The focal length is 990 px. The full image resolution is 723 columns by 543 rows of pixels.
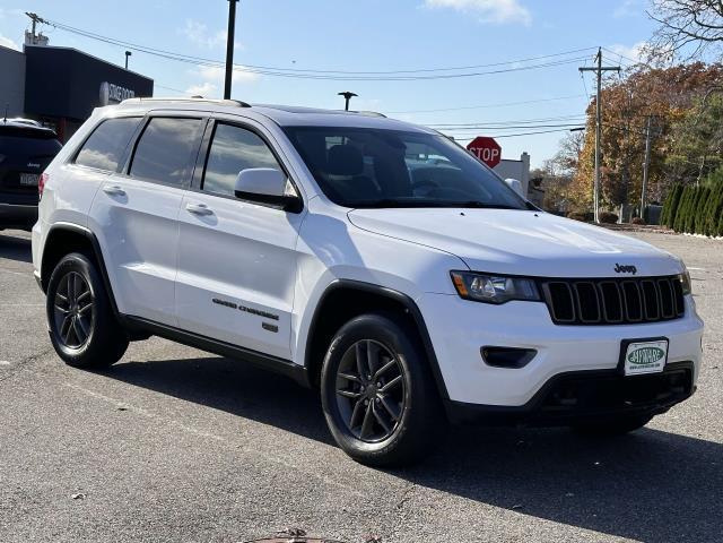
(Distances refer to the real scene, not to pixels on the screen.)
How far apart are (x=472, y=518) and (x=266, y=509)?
0.92m

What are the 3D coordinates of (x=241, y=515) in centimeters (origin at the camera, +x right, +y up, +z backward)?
(-52, -105, -429)

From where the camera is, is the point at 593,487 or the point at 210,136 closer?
the point at 593,487

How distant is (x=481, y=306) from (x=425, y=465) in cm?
101

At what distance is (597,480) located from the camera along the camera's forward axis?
5.08 metres

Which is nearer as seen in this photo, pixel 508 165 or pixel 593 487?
pixel 593 487

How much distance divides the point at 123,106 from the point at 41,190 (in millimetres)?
972

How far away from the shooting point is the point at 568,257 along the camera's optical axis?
475 cm

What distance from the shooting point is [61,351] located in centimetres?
718

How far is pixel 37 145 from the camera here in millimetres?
14516

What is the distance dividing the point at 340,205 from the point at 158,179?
1.69 m

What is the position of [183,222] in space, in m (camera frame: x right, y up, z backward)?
(-1.10, 0.30, -6.16)

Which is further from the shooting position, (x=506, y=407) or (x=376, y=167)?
(x=376, y=167)

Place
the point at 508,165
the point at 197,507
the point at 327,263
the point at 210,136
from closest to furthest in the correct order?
the point at 197,507 → the point at 327,263 → the point at 210,136 → the point at 508,165

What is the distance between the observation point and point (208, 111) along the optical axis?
6.42 m

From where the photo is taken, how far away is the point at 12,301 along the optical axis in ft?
33.4

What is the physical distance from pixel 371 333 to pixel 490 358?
2.22 ft

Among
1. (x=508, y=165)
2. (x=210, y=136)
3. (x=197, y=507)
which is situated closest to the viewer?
(x=197, y=507)

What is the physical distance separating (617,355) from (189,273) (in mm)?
2700

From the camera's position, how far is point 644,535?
427cm

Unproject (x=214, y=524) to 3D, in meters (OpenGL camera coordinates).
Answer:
(-0.62, -1.06, -4.18)

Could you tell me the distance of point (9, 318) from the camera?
360 inches

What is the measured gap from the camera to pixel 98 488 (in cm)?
461
